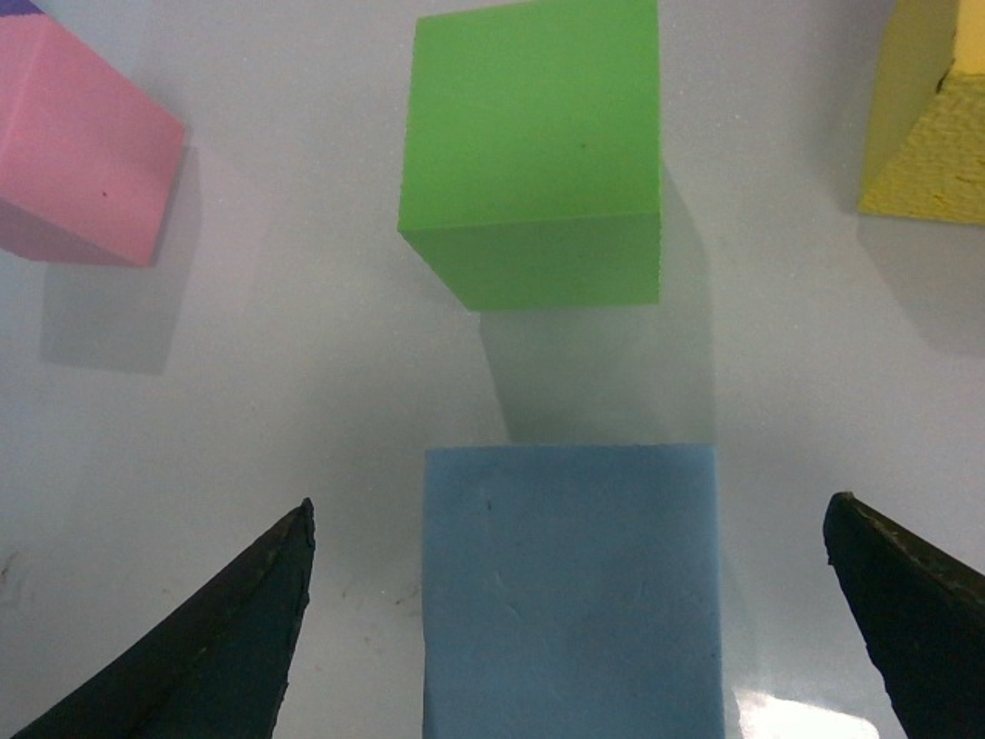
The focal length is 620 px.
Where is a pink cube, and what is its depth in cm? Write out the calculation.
Position in the image: (77, 147)
Endpoints: (93, 51), (93, 264)
Size in pixels = 264 − 51 = 213 px
Actual size ≈ 7.4 cm
Depth = focal length × actual size / size in pixels = 620 × 7.4 / 213 = 21.5 cm
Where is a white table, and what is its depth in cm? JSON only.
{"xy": [277, 341], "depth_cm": 22.5}
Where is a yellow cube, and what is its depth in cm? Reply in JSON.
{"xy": [933, 125], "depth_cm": 14.0}
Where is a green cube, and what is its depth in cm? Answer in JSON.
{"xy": [539, 147], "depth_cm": 14.3}
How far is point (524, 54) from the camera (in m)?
0.149
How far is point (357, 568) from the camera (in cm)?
19.9
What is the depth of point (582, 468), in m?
0.117
